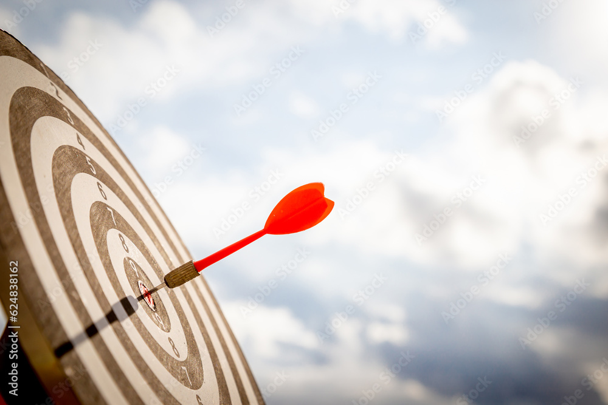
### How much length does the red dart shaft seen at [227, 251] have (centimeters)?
4.0 cm.

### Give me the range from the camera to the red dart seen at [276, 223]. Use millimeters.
229 mm.

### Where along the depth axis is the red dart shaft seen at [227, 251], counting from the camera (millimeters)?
219 mm.

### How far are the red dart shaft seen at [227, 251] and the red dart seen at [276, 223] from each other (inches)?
1.2 in.

